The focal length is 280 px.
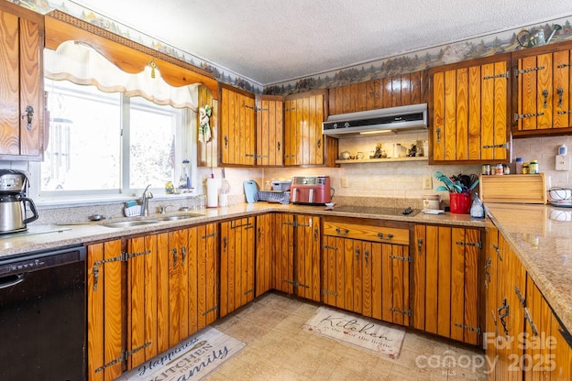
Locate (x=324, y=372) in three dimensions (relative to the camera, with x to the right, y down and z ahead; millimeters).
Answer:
(247, 1185, 1797)

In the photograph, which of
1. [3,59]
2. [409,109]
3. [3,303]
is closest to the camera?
[3,303]

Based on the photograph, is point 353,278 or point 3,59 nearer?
point 3,59

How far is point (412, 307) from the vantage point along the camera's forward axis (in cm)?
221

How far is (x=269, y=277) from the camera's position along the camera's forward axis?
289cm

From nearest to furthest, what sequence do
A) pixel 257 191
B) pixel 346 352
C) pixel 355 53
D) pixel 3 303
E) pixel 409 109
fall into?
pixel 3 303 < pixel 346 352 < pixel 409 109 < pixel 355 53 < pixel 257 191

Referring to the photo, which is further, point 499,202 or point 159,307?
point 499,202

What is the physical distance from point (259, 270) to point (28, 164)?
1.98 meters

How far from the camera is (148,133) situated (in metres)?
2.57

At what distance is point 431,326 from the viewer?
6.99 ft

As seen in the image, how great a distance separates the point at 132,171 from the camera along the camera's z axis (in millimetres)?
2424

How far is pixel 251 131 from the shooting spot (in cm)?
313

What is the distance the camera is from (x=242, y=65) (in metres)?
3.10

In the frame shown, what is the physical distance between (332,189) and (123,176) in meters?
2.12

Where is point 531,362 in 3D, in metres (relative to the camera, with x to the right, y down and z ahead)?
(0.68, 0.48, 0.77)

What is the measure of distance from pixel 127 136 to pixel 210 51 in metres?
1.18

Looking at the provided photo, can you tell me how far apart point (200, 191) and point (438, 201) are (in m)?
2.35

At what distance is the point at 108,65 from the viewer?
6.84 ft

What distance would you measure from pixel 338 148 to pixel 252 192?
1.20 metres

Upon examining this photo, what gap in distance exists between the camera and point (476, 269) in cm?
195

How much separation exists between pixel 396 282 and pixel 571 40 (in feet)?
6.85

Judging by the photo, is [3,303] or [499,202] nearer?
[3,303]

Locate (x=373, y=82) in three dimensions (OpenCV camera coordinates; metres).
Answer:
(0.84, -1.03, 2.66)
